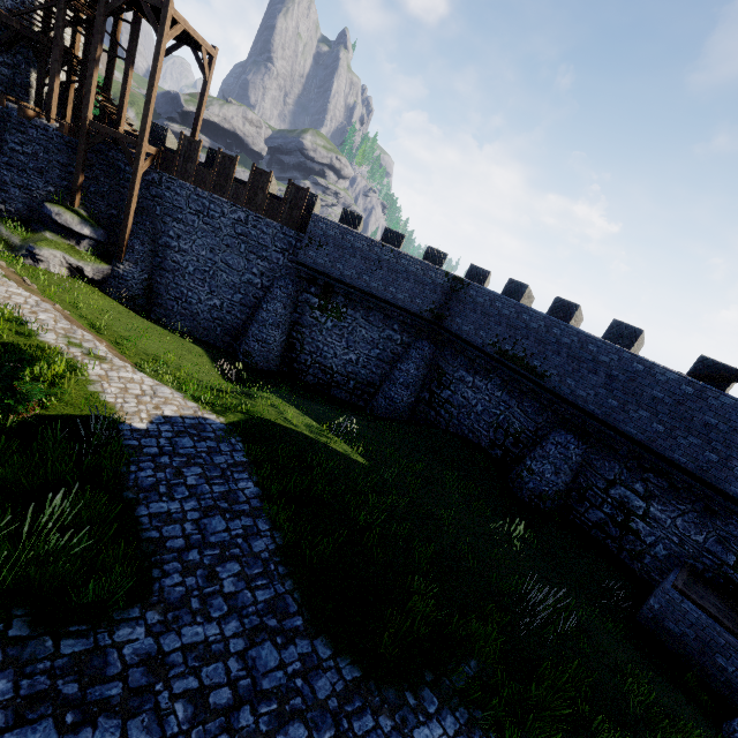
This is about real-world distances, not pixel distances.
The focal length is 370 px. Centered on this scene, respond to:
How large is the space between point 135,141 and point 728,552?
28829 millimetres

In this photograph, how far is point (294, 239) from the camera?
19.7 meters

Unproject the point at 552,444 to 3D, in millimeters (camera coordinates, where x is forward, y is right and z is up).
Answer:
(14477, 7216, -2963)

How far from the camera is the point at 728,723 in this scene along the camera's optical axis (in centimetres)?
868

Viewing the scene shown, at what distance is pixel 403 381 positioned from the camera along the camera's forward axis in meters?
19.7

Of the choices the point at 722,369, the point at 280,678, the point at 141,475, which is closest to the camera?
the point at 280,678

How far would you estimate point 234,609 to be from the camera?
6.32 m

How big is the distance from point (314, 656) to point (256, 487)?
157 inches

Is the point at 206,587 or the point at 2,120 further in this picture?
the point at 2,120

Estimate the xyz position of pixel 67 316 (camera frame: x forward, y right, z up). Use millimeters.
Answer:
(13414, -10962, 1907)

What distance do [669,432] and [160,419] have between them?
15692 mm

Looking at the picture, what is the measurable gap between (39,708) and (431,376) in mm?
17760

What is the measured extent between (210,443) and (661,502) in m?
14.7

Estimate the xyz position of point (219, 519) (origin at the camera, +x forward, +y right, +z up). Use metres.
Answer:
(7.85, -3.18, -3.20)

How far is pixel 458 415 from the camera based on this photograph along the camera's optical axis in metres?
18.6

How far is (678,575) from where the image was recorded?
10.8 m

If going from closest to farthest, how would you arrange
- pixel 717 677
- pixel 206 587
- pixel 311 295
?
pixel 206 587 → pixel 717 677 → pixel 311 295

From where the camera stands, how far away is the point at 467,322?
18109 millimetres

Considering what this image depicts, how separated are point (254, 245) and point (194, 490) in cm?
1524

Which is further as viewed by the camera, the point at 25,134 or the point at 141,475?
the point at 25,134

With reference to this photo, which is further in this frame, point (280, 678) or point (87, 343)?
point (87, 343)

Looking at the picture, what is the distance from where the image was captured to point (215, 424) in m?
10.8

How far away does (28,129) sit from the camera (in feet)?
60.8
